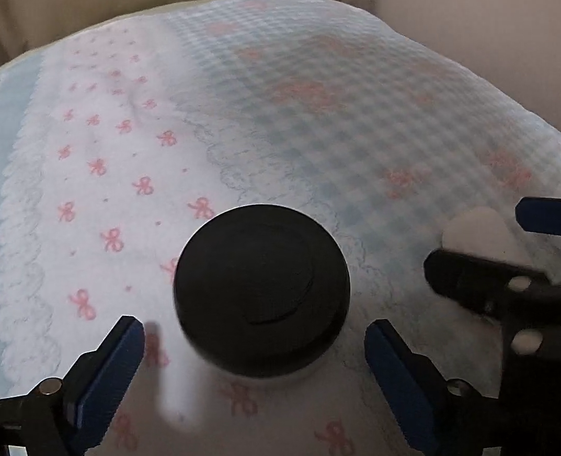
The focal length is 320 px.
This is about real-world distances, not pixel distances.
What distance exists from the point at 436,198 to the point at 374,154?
0.046 metres

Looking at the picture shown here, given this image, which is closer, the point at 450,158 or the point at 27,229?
the point at 27,229

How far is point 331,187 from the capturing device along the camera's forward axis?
161 millimetres

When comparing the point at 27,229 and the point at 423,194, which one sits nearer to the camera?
the point at 27,229

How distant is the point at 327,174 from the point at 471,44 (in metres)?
0.533

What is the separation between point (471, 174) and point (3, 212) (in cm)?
26.2

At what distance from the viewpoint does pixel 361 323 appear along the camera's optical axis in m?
0.117

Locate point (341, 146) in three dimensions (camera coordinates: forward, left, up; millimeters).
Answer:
(184, -36, 48)

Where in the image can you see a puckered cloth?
[99,209]

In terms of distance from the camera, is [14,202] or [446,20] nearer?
[14,202]

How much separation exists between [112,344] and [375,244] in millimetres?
112

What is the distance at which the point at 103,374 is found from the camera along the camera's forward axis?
0.072 metres

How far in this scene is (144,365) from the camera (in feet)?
0.334

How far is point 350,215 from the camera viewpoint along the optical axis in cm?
15.0

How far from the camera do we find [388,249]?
0.139 m

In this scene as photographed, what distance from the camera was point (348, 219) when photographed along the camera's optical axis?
14.8cm

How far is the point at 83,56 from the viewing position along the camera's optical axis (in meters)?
0.237

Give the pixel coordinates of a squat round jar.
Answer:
(262, 293)

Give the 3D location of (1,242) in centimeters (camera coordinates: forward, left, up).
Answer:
(10.6, 12.6, -0.4)
